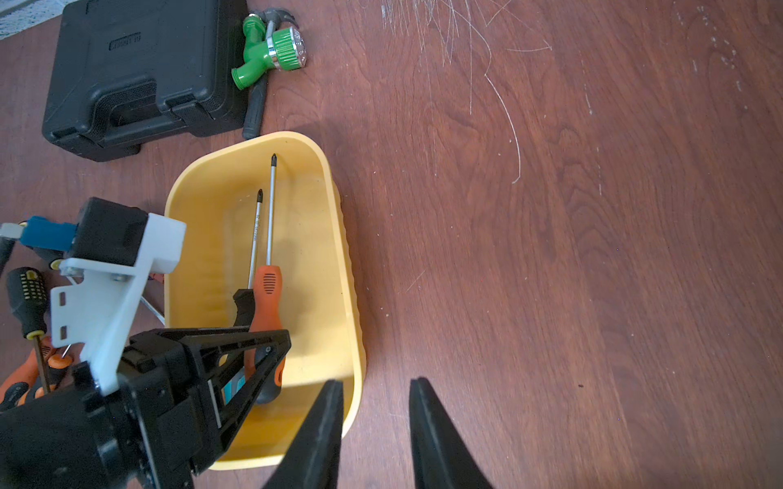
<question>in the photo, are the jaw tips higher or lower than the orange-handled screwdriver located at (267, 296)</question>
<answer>Lower.</answer>
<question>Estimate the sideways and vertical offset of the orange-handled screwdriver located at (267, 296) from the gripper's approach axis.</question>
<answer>Left 10.3 centimeters, down 6.6 centimeters.</answer>
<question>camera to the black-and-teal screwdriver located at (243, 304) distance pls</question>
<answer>26.5 centimeters.</answer>
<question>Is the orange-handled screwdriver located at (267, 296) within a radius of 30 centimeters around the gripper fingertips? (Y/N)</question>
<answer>Y.</answer>
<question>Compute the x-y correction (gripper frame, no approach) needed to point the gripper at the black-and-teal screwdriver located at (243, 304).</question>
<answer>Left 13.3 centimeters, down 8.2 centimeters.</answer>
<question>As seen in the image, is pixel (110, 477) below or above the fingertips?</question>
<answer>Below.</answer>
